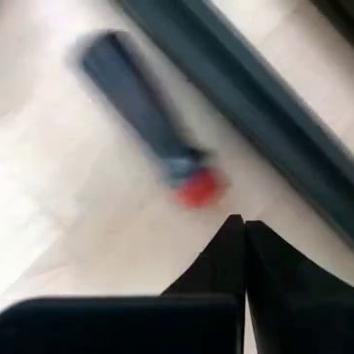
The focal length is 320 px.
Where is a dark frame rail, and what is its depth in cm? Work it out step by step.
Pixel: (297, 128)
Edges: (273, 166), (319, 123)
Apparent span = √((319 - 273)² + (166 - 123)²) = 63 px
True span ≈ 2.0 cm
Distance = focal length · true span / apparent span = 320 · 2.0 / 63 = 10.2 cm
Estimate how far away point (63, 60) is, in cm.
11.7
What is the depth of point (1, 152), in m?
0.118
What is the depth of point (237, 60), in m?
0.103
